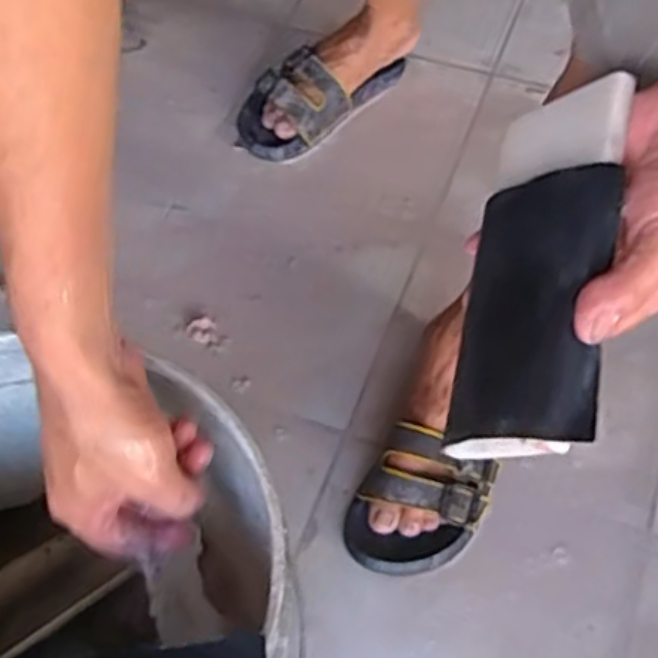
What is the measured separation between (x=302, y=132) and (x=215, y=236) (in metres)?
0.18

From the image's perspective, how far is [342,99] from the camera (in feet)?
3.62

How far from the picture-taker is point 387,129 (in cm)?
113.9

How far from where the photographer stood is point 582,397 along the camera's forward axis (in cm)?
40.1

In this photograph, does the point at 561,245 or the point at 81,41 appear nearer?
the point at 81,41

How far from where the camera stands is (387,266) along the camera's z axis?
99.4 cm

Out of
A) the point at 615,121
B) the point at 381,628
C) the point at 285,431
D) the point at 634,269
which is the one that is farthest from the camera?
the point at 285,431

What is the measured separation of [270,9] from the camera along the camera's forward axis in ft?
4.08

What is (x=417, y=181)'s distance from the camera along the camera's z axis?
3.539ft

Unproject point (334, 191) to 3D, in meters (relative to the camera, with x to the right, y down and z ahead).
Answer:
(0.006, -0.164, 1.069)

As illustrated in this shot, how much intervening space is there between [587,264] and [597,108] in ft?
0.29

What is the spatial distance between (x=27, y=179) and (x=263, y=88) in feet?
2.52

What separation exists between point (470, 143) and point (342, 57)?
19.0 centimetres

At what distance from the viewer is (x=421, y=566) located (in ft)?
2.51

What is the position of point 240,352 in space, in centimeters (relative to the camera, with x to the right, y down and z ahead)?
(-9.4, 2.6, 91.4)

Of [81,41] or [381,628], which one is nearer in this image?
[81,41]

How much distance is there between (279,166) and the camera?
42.81 inches

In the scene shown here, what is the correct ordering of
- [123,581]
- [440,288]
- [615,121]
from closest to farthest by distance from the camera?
1. [615,121]
2. [123,581]
3. [440,288]

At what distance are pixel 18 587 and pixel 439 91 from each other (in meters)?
0.83

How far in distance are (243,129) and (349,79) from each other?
0.463 feet

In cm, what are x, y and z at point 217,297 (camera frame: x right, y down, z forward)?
(-12.3, -3.3, 94.5)

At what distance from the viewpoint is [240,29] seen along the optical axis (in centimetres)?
121.6

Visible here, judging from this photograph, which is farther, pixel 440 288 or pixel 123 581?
pixel 440 288
